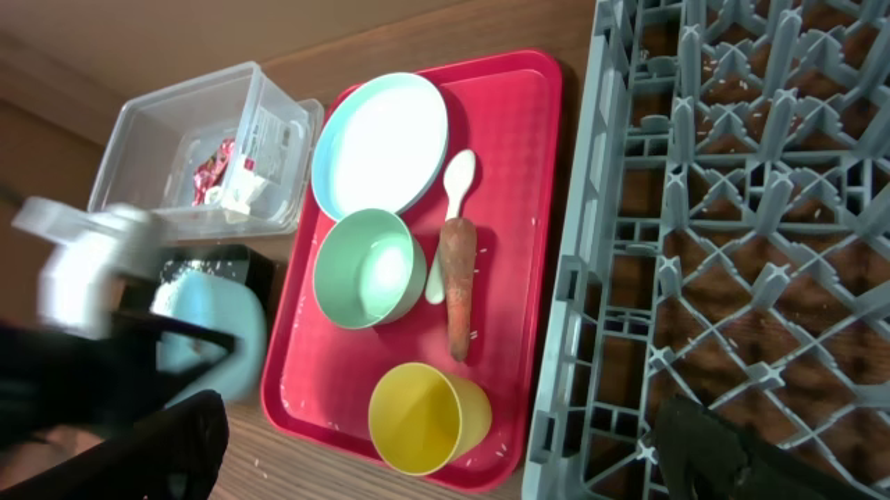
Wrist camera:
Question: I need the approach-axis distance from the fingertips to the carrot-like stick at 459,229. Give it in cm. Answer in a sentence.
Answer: The forward offset of the carrot-like stick at 459,229 from the gripper's fingertips along the tool axis is 30.3 centimetres.

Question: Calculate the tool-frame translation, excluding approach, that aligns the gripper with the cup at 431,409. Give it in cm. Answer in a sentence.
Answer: In the end effector's frame, pointing the fingers straight at the cup at 431,409 calls for a shift of 0.9 centimetres left and 20.6 centimetres down.

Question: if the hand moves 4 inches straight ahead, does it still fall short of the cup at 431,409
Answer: Yes.

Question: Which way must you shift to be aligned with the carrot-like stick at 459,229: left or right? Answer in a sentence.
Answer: To bring the tool in line with the carrot-like stick at 459,229, nudge it right.

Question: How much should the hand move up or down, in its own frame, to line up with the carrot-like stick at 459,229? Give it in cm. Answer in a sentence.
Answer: For the arm to point straight at the carrot-like stick at 459,229, its up/down shift in gripper coordinates is 8.0 centimetres down.

